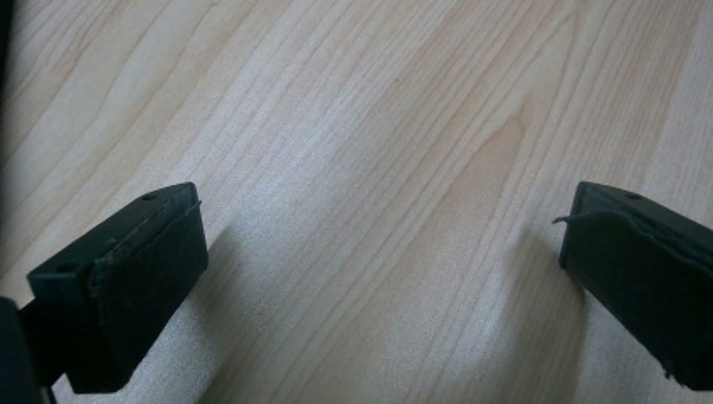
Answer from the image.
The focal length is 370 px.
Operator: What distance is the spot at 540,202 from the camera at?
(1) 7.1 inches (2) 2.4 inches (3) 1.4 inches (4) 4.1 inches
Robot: 4
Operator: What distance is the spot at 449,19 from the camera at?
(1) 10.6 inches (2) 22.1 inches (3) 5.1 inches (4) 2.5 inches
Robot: 3
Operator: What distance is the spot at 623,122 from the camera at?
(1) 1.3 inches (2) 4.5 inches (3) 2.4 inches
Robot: 2
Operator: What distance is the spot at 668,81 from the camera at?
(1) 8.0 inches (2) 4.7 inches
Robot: 2
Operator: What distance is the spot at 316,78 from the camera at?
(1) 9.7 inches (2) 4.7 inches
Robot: 2
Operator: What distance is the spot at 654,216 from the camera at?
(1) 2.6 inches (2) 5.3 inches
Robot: 1
